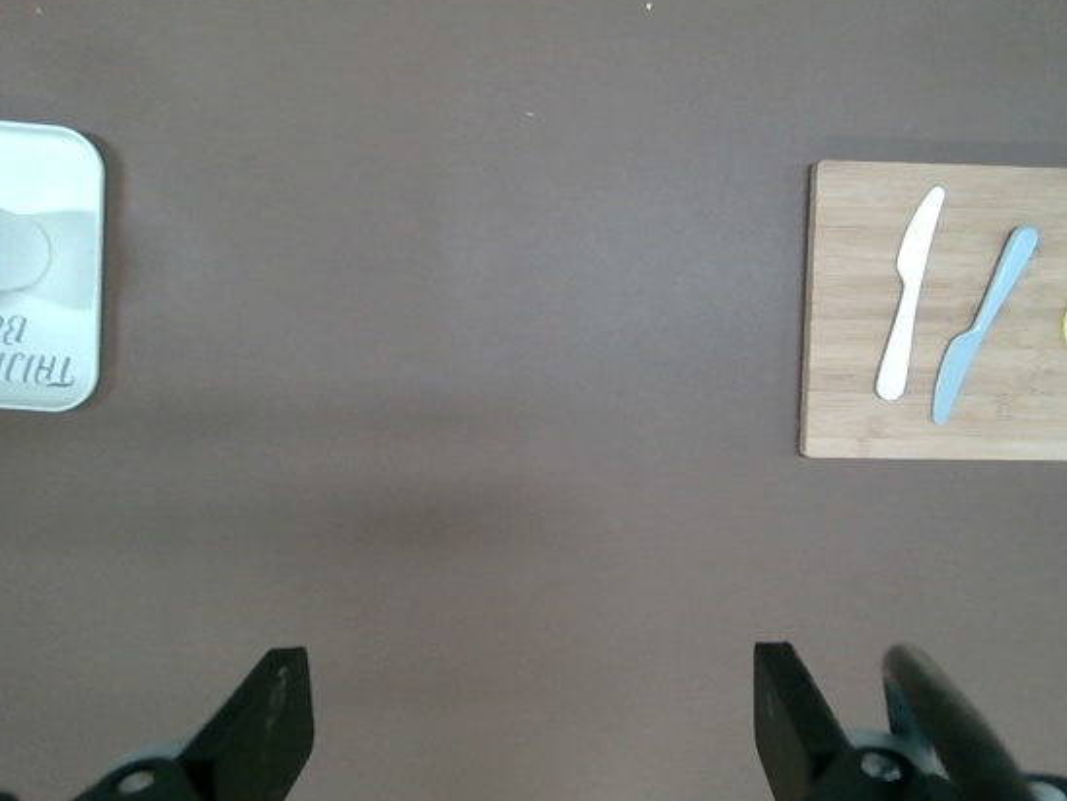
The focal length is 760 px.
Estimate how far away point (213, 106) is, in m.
0.58
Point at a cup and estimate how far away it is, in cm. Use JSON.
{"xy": [2, 252], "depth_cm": 52.3}
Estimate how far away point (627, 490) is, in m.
0.62
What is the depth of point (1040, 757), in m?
0.66
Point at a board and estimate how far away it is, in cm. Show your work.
Position in the image: (1032, 402)
Edges: (996, 458), (1005, 166)
Size in the image = √((1005 - 996)² + (458 - 166)²) = 292 px
True size ≈ 23.7 cm
Depth = focal length × true size / size in the image = 760 × 23.7 / 292 = 61.7 cm
